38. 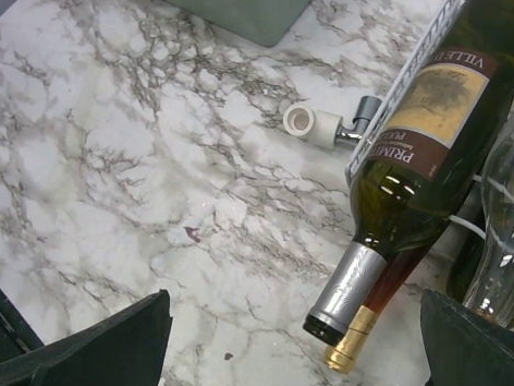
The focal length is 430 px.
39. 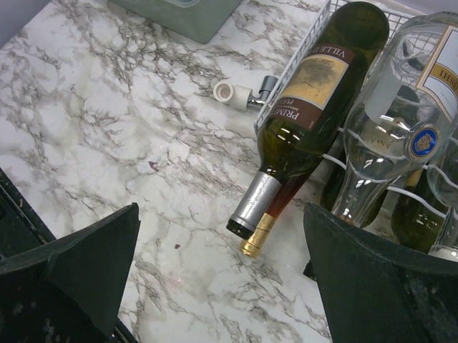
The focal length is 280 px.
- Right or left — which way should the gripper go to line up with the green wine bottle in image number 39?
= right
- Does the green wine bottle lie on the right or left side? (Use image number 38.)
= right
